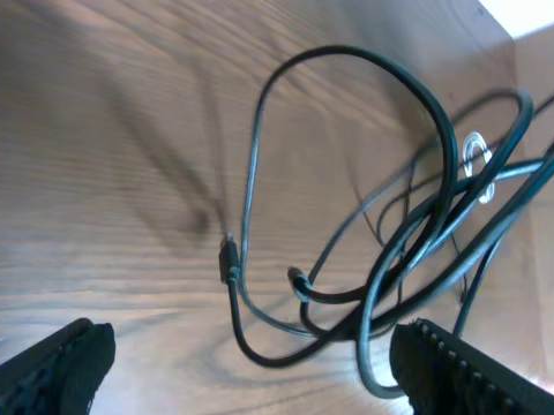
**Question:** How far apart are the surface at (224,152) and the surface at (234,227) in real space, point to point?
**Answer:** 60 millimeters

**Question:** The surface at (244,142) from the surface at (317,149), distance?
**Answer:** 96 millimeters

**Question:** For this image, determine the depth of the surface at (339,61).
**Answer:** 421 millimeters

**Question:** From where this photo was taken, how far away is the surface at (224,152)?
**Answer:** 297 millimeters

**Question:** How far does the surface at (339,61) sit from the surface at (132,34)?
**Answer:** 244 millimeters

